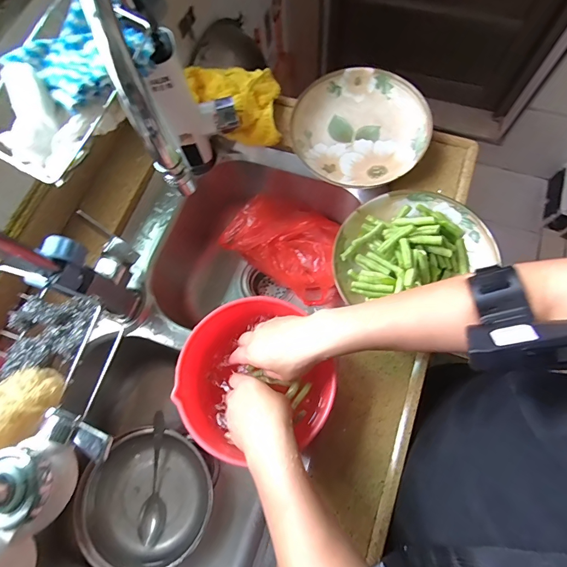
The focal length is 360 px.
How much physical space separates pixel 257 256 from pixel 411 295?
0.367 m

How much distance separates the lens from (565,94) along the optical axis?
111.5 centimetres

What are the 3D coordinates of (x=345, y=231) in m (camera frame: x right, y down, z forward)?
(0.082, -0.069, 0.480)

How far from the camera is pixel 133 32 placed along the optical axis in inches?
13.77

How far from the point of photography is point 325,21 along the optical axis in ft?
3.695

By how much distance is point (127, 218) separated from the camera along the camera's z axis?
558 millimetres

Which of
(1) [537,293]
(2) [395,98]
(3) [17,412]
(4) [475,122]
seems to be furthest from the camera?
(4) [475,122]

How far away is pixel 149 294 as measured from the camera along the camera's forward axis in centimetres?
54.3

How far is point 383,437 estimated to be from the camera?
1.408 feet

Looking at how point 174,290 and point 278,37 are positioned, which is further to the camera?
point 278,37

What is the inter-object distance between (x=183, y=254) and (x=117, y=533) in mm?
442

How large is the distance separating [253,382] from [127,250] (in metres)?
0.248

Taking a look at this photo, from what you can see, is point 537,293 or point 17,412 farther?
point 17,412

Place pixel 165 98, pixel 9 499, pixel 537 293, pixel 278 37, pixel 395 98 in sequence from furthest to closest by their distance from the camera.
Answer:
pixel 278 37
pixel 395 98
pixel 165 98
pixel 537 293
pixel 9 499

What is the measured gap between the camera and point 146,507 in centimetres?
57.7

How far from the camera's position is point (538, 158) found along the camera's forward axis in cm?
132.3

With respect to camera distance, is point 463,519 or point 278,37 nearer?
point 463,519

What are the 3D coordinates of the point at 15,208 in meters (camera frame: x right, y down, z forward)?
(-0.344, -0.096, 0.467)

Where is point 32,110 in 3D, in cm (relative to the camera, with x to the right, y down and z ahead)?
(-23.0, -15.8, 33.2)

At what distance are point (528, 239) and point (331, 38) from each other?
3.277ft

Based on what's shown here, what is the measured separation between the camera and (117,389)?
631 millimetres

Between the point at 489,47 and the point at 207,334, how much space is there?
50.73 inches

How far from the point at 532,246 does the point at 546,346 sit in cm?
131.3
